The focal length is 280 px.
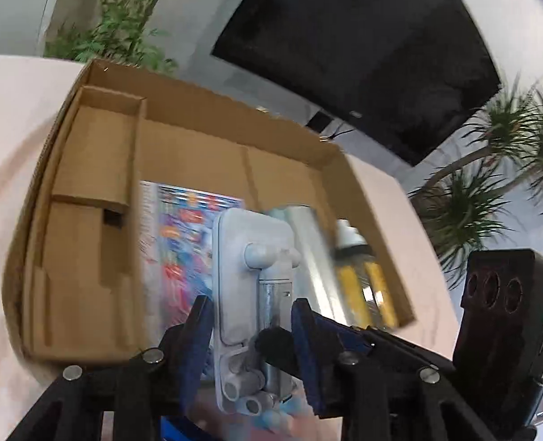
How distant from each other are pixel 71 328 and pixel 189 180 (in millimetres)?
224

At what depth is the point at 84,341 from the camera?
0.132 meters

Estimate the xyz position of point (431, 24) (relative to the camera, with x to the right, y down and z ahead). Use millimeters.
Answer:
(550, -655, 624)

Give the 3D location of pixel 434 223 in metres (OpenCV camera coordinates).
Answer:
(0.845, 0.010, 1.246)

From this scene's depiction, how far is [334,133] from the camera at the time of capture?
1.194m

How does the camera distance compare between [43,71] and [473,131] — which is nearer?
[43,71]

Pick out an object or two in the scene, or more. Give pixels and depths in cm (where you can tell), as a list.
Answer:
- dark TV (363,25): 63.6 cm
- inner cardboard divider (95,155): 19.9 cm
- pale grey folding phone stand (251,280): 13.6 cm
- colourful booklet (180,235)
- yellow bottle (363,276): 28.2 cm
- open cardboard box (95,280): 15.9 cm

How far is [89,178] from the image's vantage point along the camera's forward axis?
0.186 meters

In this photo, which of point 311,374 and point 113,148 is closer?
point 311,374

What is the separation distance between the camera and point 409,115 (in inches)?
37.12

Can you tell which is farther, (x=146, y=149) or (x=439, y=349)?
(x=439, y=349)

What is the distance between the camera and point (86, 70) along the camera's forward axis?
0.737 feet

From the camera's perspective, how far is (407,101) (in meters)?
0.885

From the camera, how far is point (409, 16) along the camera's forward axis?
0.607 meters

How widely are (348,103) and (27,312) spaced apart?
3.217 feet

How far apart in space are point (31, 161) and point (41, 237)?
157mm

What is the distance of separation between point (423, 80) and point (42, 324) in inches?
45.42

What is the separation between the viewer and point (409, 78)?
2.637ft
